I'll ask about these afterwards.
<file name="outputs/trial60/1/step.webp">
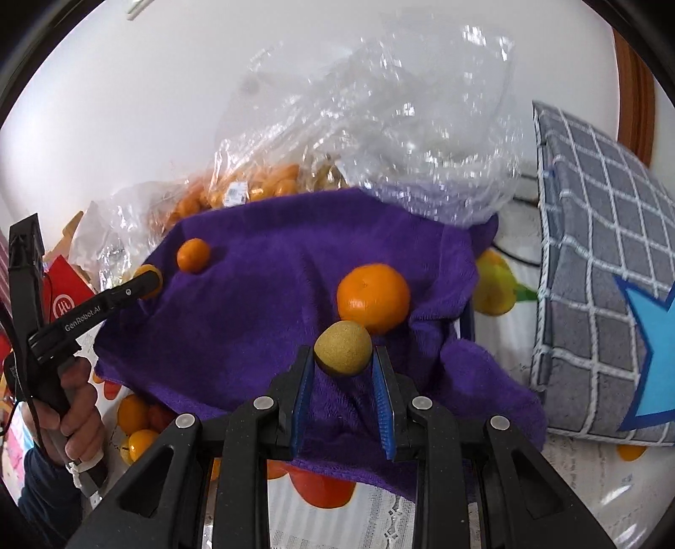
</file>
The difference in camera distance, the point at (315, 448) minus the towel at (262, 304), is -0.11 metres.
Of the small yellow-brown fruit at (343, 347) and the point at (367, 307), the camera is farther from the point at (367, 307).
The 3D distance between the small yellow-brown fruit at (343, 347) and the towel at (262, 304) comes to 0.11 metres.
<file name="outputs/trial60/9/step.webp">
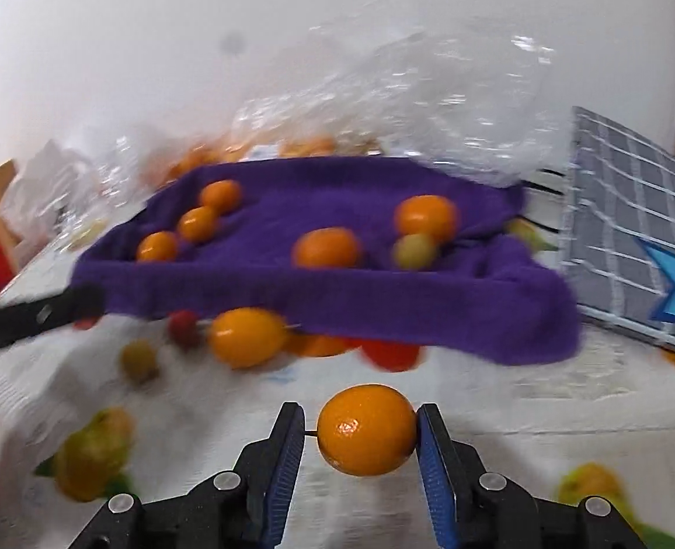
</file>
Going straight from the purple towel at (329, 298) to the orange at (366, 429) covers 0.11 metres.
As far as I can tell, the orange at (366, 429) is 0.09 metres from the camera.
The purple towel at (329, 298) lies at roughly 0.20 metres from the camera.
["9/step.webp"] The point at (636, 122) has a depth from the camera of 0.38 metres.
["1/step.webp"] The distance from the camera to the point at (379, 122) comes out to 0.22 metres.
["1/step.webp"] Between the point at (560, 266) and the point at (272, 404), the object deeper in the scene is the point at (560, 266).
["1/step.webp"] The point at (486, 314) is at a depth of 0.15 metres.
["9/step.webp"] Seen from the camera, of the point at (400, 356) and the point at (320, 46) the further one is the point at (320, 46).
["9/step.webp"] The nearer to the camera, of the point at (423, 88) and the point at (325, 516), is the point at (325, 516).
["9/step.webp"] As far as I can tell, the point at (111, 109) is 0.57 metres from the camera.
